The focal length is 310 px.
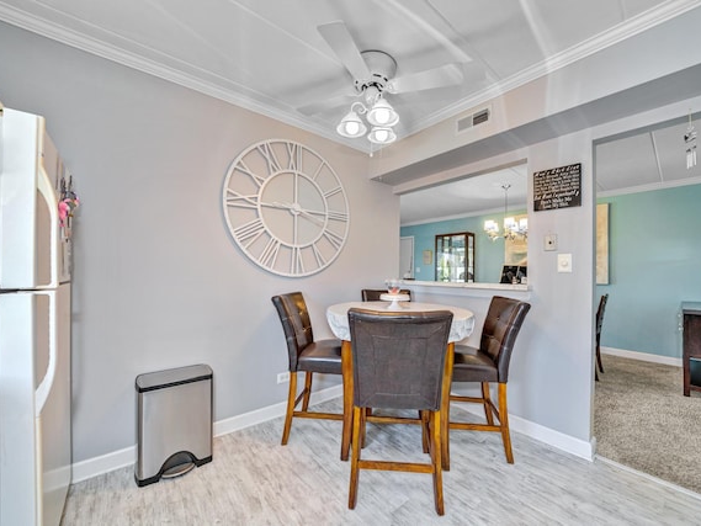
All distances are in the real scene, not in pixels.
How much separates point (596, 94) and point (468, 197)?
374 centimetres

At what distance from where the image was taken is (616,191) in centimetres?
449

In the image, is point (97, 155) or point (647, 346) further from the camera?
point (647, 346)

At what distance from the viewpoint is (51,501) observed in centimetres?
123

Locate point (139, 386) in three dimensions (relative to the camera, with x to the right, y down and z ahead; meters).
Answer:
(-1.17, 0.69, 1.79)

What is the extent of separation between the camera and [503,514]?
152 cm

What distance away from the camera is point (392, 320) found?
1462 mm

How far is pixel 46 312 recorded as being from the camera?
111 centimetres

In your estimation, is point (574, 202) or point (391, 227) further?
point (391, 227)

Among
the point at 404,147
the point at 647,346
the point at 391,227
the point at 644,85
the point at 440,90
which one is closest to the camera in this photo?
the point at 644,85

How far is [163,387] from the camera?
180 cm

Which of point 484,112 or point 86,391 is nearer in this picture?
point 86,391

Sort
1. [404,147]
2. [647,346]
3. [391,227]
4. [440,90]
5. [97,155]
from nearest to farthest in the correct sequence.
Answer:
[97,155], [440,90], [404,147], [391,227], [647,346]

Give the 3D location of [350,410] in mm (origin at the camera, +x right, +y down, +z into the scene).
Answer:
(6, 929, 1954)

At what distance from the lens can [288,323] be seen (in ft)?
7.15

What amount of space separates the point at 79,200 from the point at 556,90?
292cm

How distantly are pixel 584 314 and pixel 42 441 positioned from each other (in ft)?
9.23

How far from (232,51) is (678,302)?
19.0ft

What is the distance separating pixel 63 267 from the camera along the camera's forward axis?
145 cm

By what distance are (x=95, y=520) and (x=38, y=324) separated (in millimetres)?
1147

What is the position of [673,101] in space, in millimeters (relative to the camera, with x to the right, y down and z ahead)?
(1833, -914, 1696)

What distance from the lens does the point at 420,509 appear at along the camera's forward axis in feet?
5.13

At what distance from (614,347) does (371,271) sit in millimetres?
4104
